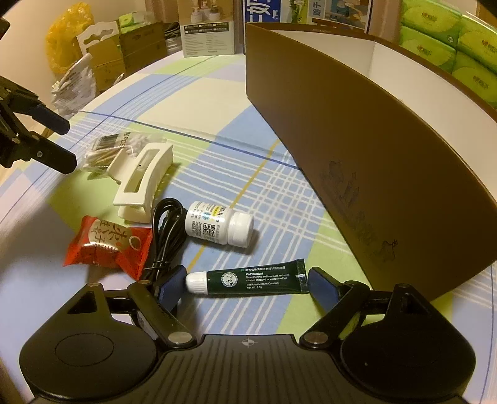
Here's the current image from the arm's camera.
[request] If you scanned the image starting at its right edge, which would you reach last, the white pill bottle at pixel (221, 225) or the red candy wrapper? Format: JSON
[reply] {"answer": "the red candy wrapper"}
[request] If someone at the camera is told to take the rightmost of the two, which do they pick, the white pill bottle at pixel (221, 225) or the red candy wrapper? Format: JSON
[reply] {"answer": "the white pill bottle"}
